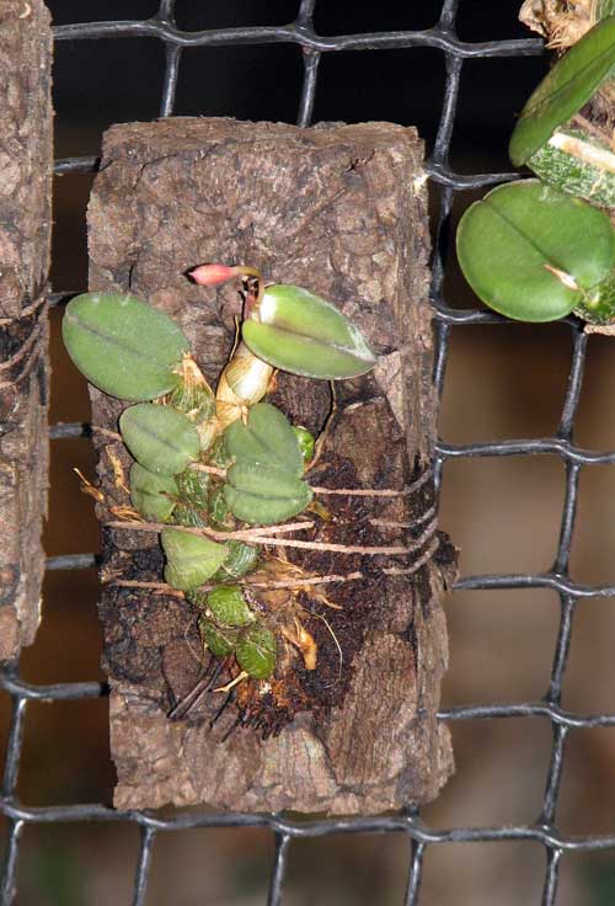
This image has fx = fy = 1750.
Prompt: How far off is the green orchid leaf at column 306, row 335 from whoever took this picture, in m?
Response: Roughly 0.328 m.

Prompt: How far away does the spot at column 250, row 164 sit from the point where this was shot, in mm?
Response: Roughly 335 mm.

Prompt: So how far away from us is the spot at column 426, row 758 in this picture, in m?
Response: Roughly 0.354 m.

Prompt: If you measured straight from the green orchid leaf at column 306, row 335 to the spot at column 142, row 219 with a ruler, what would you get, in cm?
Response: Roughly 4.1 cm.

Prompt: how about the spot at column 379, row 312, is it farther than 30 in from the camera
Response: No.

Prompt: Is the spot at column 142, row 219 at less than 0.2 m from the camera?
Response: No.

